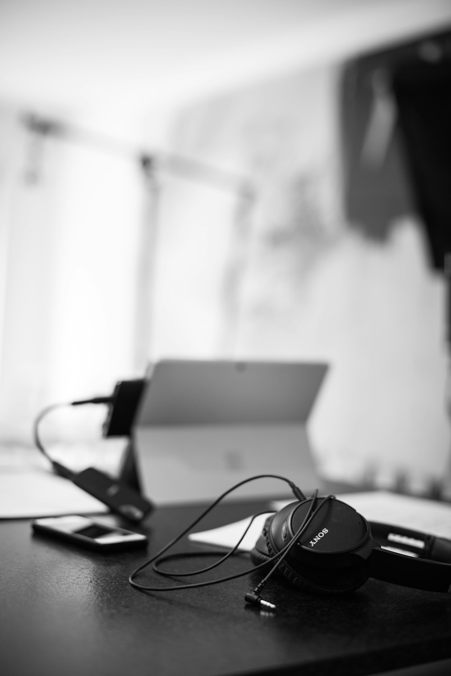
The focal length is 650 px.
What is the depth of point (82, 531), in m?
0.920
